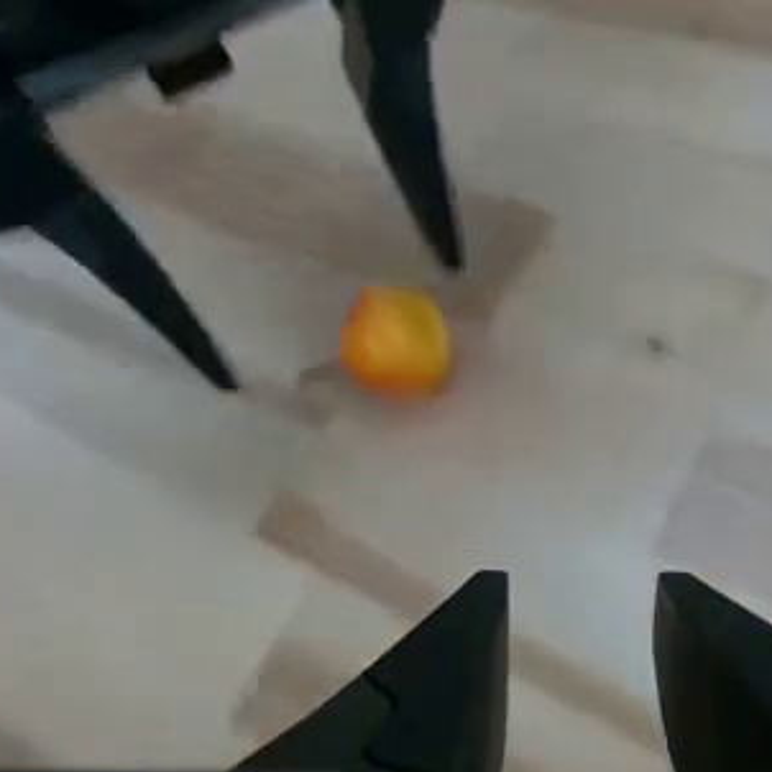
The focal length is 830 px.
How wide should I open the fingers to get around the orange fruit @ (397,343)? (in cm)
About 3 cm across.
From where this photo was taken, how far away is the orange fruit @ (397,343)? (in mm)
221 mm or so.
